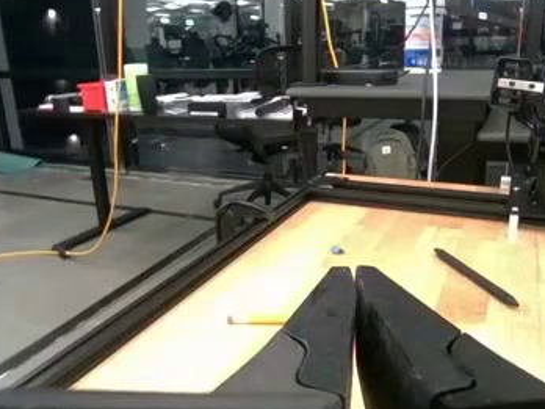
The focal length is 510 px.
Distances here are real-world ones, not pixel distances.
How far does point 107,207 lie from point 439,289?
2795 mm

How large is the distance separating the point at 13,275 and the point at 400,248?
245.5 cm

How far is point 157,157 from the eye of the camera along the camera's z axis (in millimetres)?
4294

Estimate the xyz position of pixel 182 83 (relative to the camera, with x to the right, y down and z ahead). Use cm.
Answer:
(-66.6, -89.5, 379.6)

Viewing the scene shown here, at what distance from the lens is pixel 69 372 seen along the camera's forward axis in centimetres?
39.9

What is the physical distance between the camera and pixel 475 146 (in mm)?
1041

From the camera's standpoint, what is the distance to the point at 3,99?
4.770 metres

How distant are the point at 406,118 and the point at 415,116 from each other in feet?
0.065

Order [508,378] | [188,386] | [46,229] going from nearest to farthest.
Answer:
[508,378], [188,386], [46,229]

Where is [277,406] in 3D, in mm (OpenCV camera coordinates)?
(0, 14, 35)

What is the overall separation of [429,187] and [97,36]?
3.881 meters

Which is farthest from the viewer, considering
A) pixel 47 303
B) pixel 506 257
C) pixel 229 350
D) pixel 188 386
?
pixel 47 303

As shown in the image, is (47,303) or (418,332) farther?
(47,303)

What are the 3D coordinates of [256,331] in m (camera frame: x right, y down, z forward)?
(-0.015, 0.116, 0.465)

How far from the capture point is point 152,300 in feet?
1.650

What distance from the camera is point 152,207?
3554mm

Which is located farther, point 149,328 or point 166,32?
point 166,32

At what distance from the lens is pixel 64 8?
4.200 m

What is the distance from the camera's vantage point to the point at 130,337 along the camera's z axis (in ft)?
1.508

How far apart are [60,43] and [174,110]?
2.483 meters

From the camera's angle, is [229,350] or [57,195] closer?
[229,350]

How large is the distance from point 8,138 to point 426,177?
15.771 feet

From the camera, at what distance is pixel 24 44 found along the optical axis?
444.3cm
